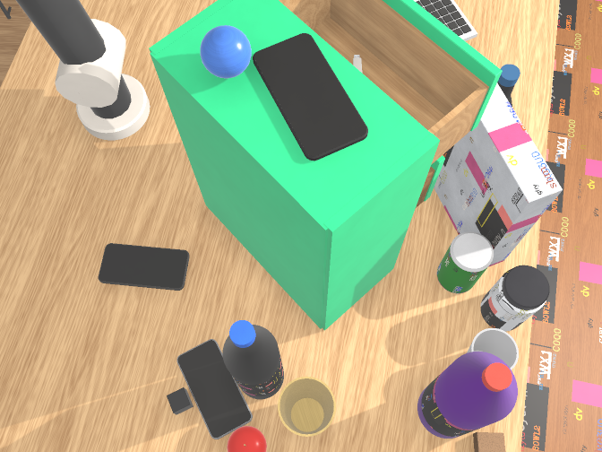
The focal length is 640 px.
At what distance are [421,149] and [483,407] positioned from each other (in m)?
0.316

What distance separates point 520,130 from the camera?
88.1 centimetres

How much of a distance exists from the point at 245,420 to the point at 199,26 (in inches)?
23.35

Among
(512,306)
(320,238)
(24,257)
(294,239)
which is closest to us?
(320,238)

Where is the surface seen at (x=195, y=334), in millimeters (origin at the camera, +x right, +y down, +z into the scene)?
(-175, 181, 1063)

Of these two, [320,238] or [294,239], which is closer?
[320,238]

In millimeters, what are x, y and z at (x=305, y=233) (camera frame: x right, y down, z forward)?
(5, 9, 737)

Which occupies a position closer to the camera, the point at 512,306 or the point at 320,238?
the point at 320,238

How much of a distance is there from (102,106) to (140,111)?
88 millimetres

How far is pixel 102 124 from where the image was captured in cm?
118.3

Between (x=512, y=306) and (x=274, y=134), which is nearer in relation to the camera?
(x=274, y=134)

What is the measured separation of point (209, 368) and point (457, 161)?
51.6 cm

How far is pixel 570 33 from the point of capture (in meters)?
2.315

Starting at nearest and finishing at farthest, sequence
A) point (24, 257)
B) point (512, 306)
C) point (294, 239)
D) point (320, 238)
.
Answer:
point (320, 238)
point (294, 239)
point (512, 306)
point (24, 257)

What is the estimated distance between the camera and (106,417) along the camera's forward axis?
1013mm

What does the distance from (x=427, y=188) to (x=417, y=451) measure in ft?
1.326

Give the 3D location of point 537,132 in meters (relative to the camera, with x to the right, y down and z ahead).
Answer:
(0.442, -0.175, 1.200)

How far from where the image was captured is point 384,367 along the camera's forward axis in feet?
3.404

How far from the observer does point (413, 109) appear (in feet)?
2.878

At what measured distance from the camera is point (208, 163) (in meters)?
0.901

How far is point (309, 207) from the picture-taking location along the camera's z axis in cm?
67.3

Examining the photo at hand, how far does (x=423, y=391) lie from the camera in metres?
1.000

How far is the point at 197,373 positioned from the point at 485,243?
1.640ft
